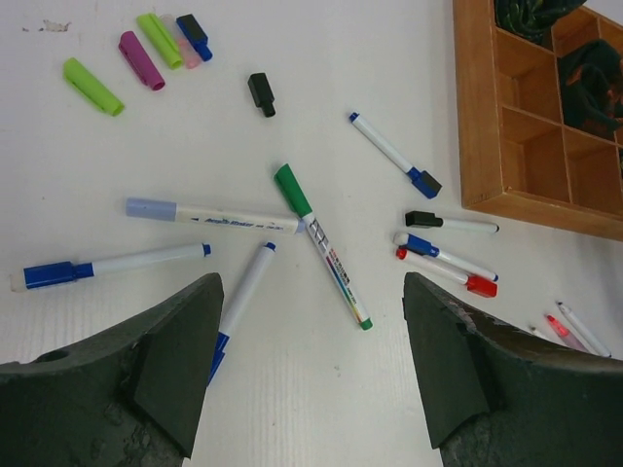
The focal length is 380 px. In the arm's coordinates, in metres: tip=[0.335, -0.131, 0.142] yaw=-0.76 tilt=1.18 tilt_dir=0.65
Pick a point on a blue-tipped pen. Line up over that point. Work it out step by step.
Blue-tipped pen: at (243, 297)
Going straight down, the gripper lands at: (245, 306)
Offset right in the picture ≈ -0.001 m
Offset up in the picture ≈ 0.006 m
Picture right, in the arm's axes = (cos(yaw), sin(yaw)) = (cos(-0.76), sin(-0.76)) = (0.725, -0.689)
Picture up, in the arm's axes = (-sin(yaw), cos(yaw)) = (0.689, 0.725)
Move = offset right × picture right + offset up × picture up = -0.001 × (0.725, -0.689) + 0.006 × (0.689, 0.725) = (0.003, 0.005) m
New position = tip + move = (0.335, -0.131) + (0.003, 0.005) = (0.338, -0.126) m
Length of the move = √(0.003² + 0.005²) = 0.006 m
Lined up already (within 0.02 m)? 0.006 < 0.02, so yes
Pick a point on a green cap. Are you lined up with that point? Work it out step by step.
Green cap: at (92, 86)
Going straight down, the gripper lands at: (245, 306)
Offset right in the picture ≈ -0.110 m
Offset up in the picture ≈ 0.139 m
Picture right, in the arm's axes = (cos(yaw), sin(yaw)) = (cos(-0.76), sin(-0.76)) = (0.725, -0.689)
Picture up, in the arm's axes = (-sin(yaw), cos(yaw)) = (0.689, 0.725)
Move = offset right × picture right + offset up × picture up = -0.110 × (0.725, -0.689) + 0.139 × (0.689, 0.725) = (0.016, 0.177) m
New position = tip + move = (0.335, -0.131) + (0.016, 0.177) = (0.351, 0.046) m
Length of the move = √(0.016² + 0.177²) = 0.178 m
Lined up (within 0.02 m)? 0.178 ≥ 0.02, so no
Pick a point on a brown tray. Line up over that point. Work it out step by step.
Brown tray: at (477, 117)
Going straight down, the gripper lands at: (245, 306)
Offset right in the picture ≈ 0.208 m
Offset up in the picture ≈ 0.181 m
Picture right, in the arm's axes = (cos(yaw), sin(yaw)) = (cos(-0.76), sin(-0.76)) = (0.725, -0.689)
Picture up, in the arm's axes = (-sin(yaw), cos(yaw)) = (0.689, 0.725)
Move = offset right × picture right + offset up × picture up = 0.208 × (0.725, -0.689) + 0.181 × (0.689, 0.725) = (0.276, -0.012) m
New position = tip + move = (0.335, -0.131) + (0.276, -0.012) = (0.611, -0.143) m
Length of the move = √(0.276² + (-0.012)²) = 0.276 m
Lined up already (within 0.02 m)? 0.276 ≥ 0.02, so no
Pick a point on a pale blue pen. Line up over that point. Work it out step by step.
Pale blue pen: at (209, 216)
Going straight down, the gripper lands at: (245, 306)
Offset right in the picture ≈ -0.028 m
Offset up in the picture ≈ 0.059 m
Picture right, in the arm's axes = (cos(yaw), sin(yaw)) = (cos(-0.76), sin(-0.76)) = (0.725, -0.689)
Picture up, in the arm's axes = (-sin(yaw), cos(yaw)) = (0.689, 0.725)
Move = offset right × picture right + offset up × picture up = -0.028 × (0.725, -0.689) + 0.059 × (0.689, 0.725) = (0.020, 0.062) m
New position = tip + move = (0.335, -0.131) + (0.020, 0.062) = (0.355, -0.069) m
Length of the move = √(0.020² + 0.062²) = 0.065 m
Lined up already (within 0.02 m)? 0.065 ≥ 0.02, so no
